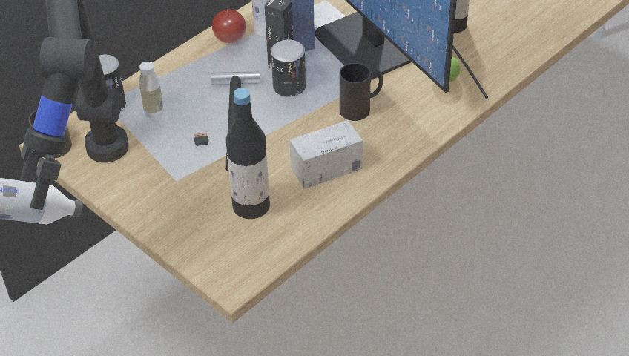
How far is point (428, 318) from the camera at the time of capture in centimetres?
303.9

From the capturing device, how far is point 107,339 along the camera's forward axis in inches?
118.48

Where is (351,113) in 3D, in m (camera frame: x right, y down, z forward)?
(0.081, -0.140, 2.434)

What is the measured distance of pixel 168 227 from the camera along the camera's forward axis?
2.241 m

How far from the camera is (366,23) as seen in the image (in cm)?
259.8

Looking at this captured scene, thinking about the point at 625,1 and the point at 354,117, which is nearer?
the point at 354,117

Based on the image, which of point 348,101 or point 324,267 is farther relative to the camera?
point 324,267

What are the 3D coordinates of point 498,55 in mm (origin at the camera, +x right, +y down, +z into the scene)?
(423, -283, 2596)

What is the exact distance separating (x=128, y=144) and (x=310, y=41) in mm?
498

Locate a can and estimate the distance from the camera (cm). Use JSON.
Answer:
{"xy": [288, 68], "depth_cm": 244.2}

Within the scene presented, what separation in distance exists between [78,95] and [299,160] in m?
0.465

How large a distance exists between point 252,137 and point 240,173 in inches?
3.40

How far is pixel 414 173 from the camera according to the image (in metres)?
2.359

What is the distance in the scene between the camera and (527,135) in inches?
139.04

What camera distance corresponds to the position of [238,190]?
2.201 m

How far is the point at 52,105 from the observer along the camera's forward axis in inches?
73.43

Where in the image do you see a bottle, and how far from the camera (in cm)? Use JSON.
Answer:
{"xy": [247, 161], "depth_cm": 213.7}

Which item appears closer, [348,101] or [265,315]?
[348,101]

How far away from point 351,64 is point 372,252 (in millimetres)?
915
